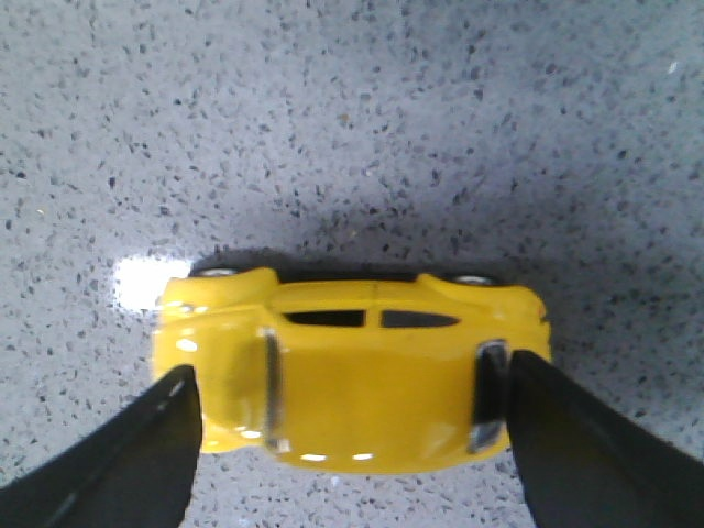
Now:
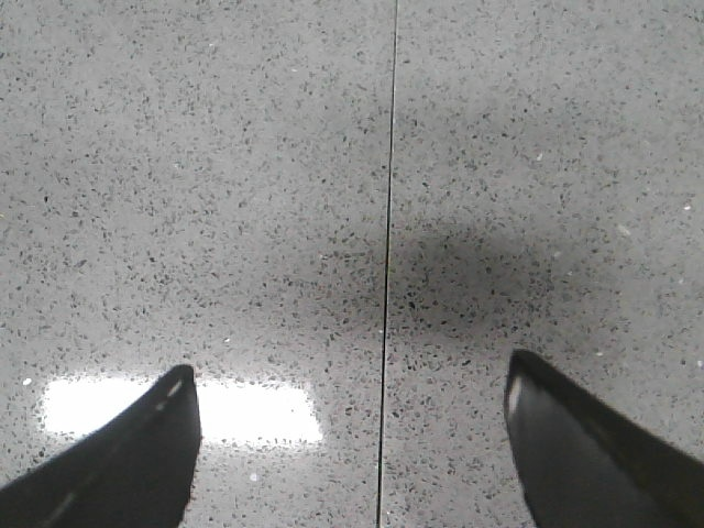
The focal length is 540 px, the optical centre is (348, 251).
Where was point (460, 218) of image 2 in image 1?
out of view
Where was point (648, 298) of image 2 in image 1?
out of view
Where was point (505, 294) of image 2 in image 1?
out of view
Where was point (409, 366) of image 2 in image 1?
out of view
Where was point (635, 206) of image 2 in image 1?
out of view
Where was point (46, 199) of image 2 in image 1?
[113, 184]
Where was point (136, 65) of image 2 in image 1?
out of view
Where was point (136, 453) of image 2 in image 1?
on the gripper
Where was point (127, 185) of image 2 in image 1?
[252, 159]
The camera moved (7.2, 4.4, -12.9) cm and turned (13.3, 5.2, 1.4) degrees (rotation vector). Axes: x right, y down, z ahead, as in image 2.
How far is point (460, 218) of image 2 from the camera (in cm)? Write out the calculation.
In image 1: out of view, so can't triangulate
Depth by eye ≈ 28.4 cm
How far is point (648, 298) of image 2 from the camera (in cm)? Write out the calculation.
In image 1: out of view, so can't triangulate
Depth by eye ≈ 28.4 cm
